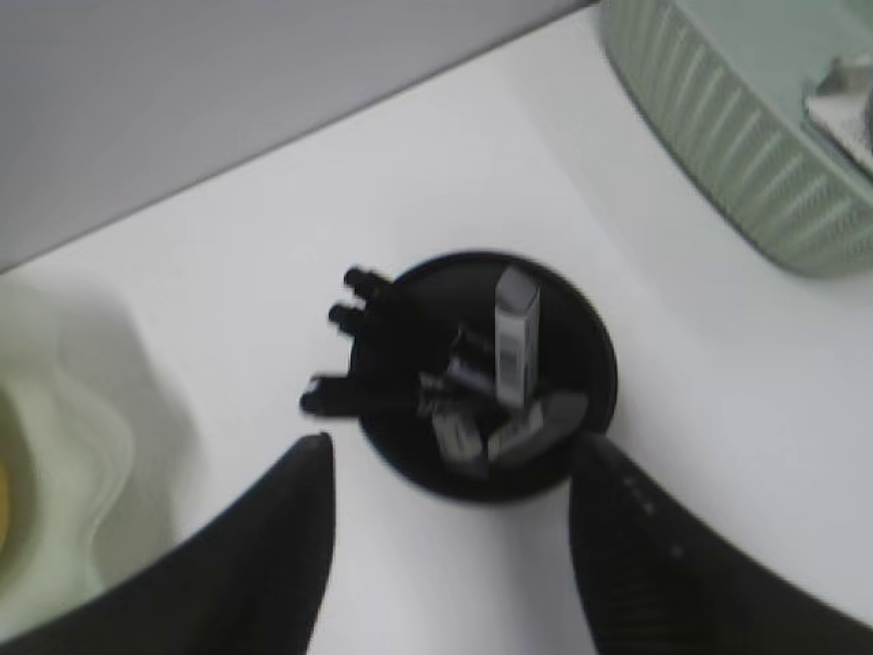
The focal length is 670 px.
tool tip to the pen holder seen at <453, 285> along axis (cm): 8
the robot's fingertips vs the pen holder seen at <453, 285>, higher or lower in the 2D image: lower
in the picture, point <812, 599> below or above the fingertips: below
